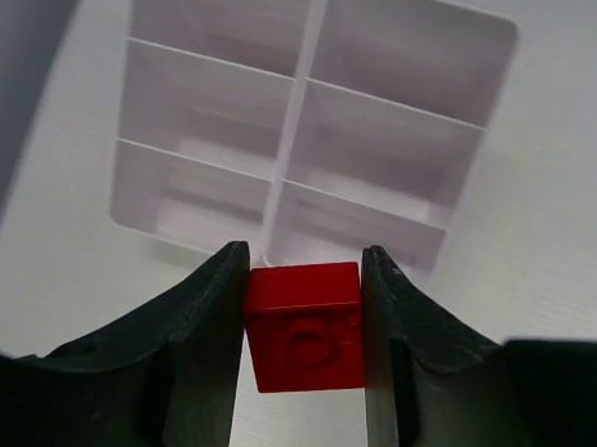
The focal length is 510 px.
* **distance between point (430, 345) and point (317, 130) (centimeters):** 26.8
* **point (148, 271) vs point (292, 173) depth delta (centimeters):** 7.3
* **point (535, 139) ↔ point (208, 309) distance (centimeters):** 32.0
